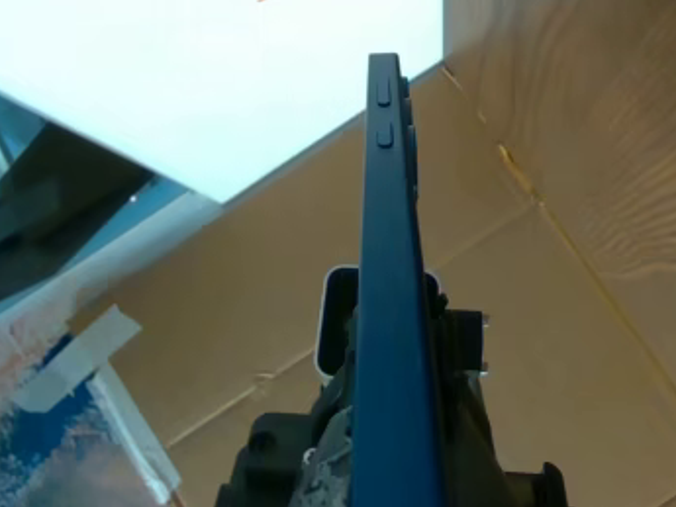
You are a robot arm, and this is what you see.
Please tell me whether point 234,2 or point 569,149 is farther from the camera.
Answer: point 569,149
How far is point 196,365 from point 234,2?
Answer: 19.8 inches
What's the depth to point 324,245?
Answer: 32.6 inches
